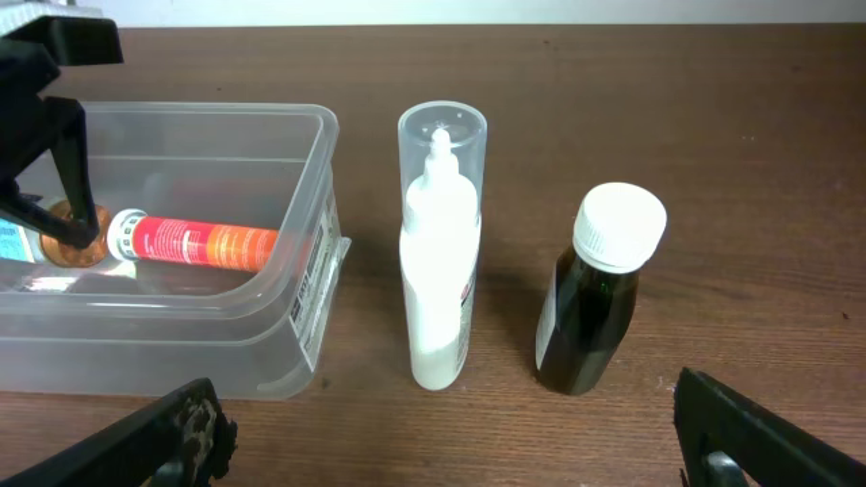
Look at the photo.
how wide would u say the dark green bottle is
Options: 14.0 centimeters | 1.6 centimeters | 3.4 centimeters | 6.9 centimeters
3.4 centimeters
Please report the distance between the lens and the dark green bottle.
Options: 8.1 centimeters | 15.4 centimeters
15.4 centimeters
